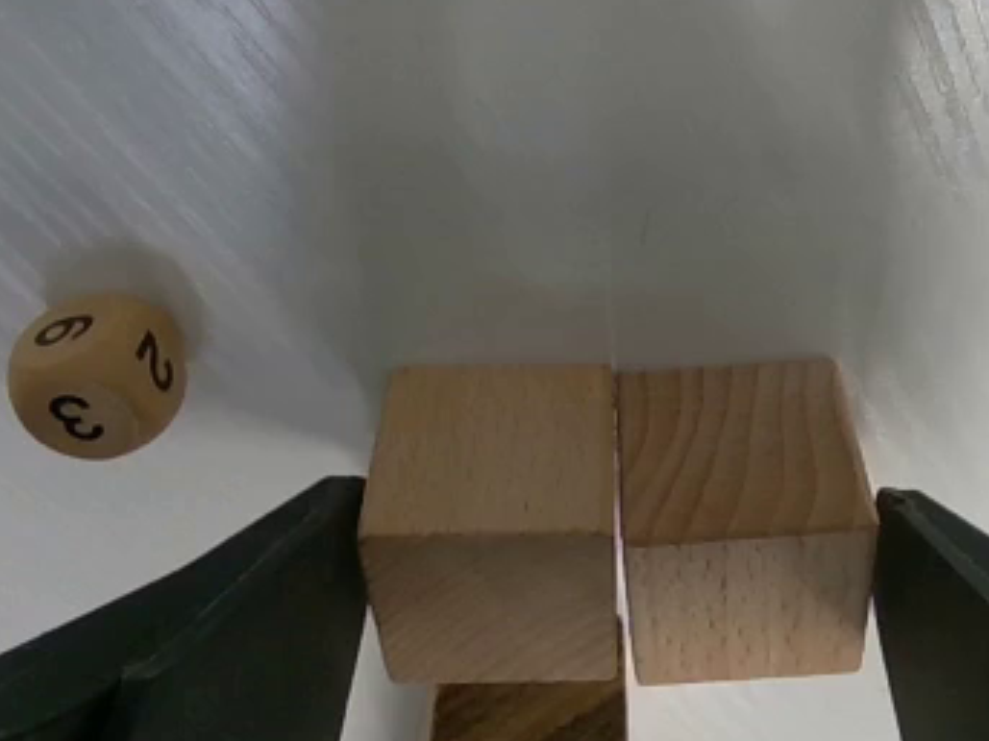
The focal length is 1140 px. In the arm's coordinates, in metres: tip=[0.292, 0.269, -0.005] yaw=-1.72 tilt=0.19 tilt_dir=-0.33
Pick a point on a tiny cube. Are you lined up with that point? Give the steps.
Tiny cube: at (748, 508)
Going straight down, the gripper lands at: (610, 507)
Gap right in the picture ≈ 0.016 m
Gap up in the picture ≈ 0.010 m
Picture right, in the arm's axes = (cos(yaw), sin(yaw)) = (cos(-1.72), sin(-1.72)) = (-0.149, -0.989)
Picture up, in the arm's axes = (-sin(yaw), cos(yaw)) = (0.989, -0.149)
Move = gap right * picture right + gap up * picture up = 0.016 * (-0.149, -0.989) + 0.010 * (0.989, -0.149) = (0.008, -0.017) m
Target = tip + move = (0.292, 0.269) + (0.008, -0.017) = (0.300, 0.252) m
Length of the move = sqrt(0.008^2 + (-0.017)^2) = 0.019 m
Lined up (within 0.02 m)? 0.019 < 0.02, so yes
